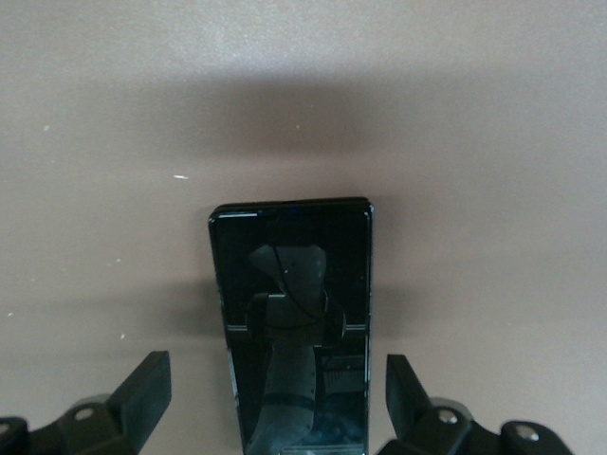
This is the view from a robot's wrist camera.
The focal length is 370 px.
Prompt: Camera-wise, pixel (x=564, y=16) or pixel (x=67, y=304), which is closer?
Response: pixel (x=564, y=16)

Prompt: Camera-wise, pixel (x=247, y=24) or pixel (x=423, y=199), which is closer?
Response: pixel (x=247, y=24)

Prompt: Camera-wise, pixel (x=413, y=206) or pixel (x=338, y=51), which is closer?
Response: pixel (x=338, y=51)

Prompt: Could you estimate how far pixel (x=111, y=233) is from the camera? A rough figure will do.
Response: roughly 0.17m

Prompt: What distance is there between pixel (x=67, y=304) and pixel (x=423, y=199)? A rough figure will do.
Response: roughly 0.18m

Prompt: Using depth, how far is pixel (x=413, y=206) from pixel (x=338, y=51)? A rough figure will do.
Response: roughly 0.07m

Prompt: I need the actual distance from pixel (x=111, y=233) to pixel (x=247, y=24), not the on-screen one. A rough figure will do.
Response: roughly 0.11m

